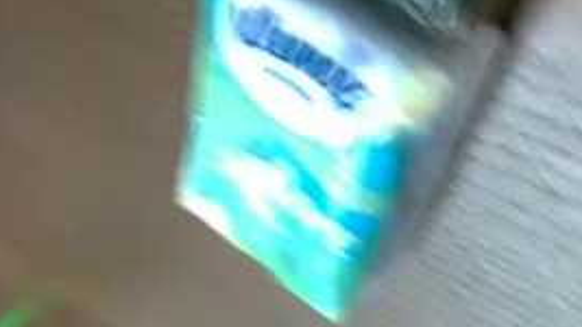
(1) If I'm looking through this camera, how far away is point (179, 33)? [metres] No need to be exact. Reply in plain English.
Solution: Relative to the camera, point (179, 33) sits at a depth of 0.19 m.
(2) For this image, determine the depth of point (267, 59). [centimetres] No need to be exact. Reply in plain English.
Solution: Point (267, 59) is at a depth of 13 cm.
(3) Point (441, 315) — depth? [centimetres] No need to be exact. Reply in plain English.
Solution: Along the camera's viewing axis, point (441, 315) is 18 cm out.
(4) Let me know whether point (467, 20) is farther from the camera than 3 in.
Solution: Yes
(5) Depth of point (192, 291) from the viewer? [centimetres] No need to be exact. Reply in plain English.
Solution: Point (192, 291) lies at roughly 25 cm from the camera.
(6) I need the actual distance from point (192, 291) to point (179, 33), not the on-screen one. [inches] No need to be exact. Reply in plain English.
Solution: The segment joining point (192, 291) and point (179, 33) has a length of 4 in.
